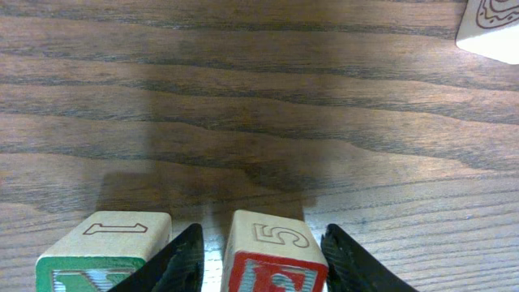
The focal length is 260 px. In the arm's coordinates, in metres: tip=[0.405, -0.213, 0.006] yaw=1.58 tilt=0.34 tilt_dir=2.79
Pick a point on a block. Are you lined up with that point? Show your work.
Block: at (274, 260)
Where the gripper would land: (258, 239)
Offset right in the image ≈ 0.002 m
Offset up in the image ≈ 0.003 m
Image right, in the arm's axes = (cos(yaw), sin(yaw)) = (cos(1.58), sin(1.58)) = (-0.009, 1.000)
Image up, in the arm's axes = (-sin(yaw), cos(yaw)) = (-1.000, -0.009)
Move = offset right × image right + offset up × image up = 0.002 × (-0.009, 1.000) + 0.003 × (-1.000, -0.009) = (-0.003, 0.002) m
Goal = tip + move = (0.405, -0.213) + (-0.003, 0.002) = (0.402, -0.211) m
Distance to move = √((-0.003)² + 0.002²) = 0.004 m
Lined up (within 0.02 m)? 0.004 < 0.02, so yes
